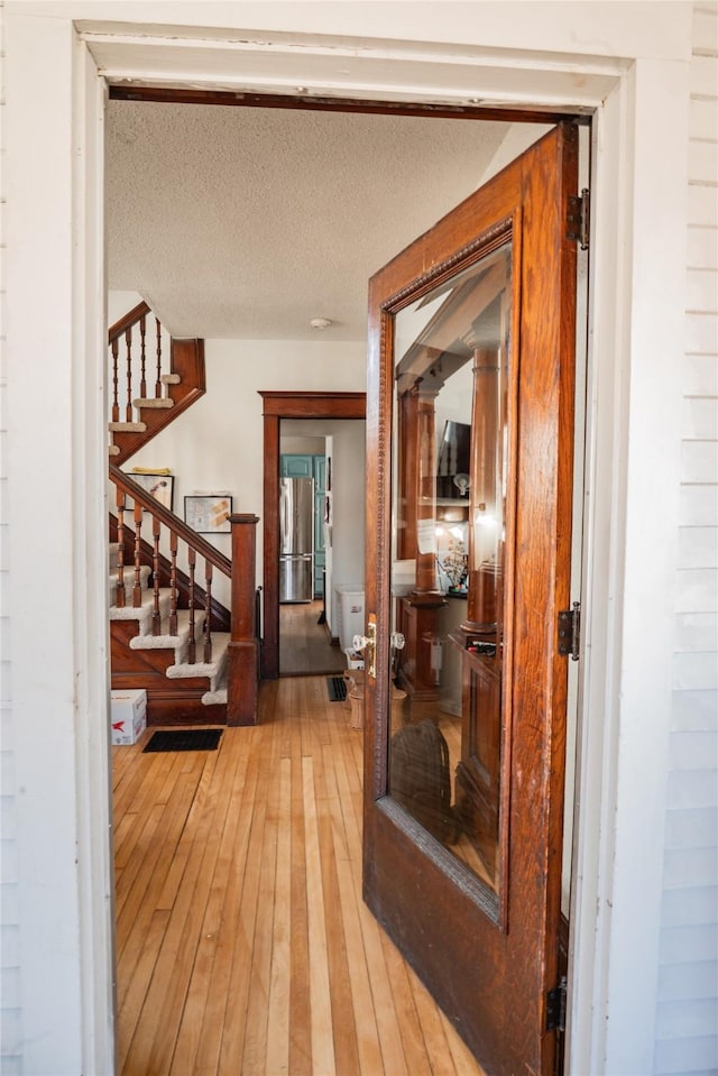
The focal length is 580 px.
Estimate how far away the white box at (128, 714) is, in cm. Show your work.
Edges: (128, 689), (128, 746)
Physical size ≈ 34.1 cm
Apparent size = 746 - 689 = 57 px
Depth = focal length * physical size / apparent size = 580 * 34.1 / 57 = 347.0 cm
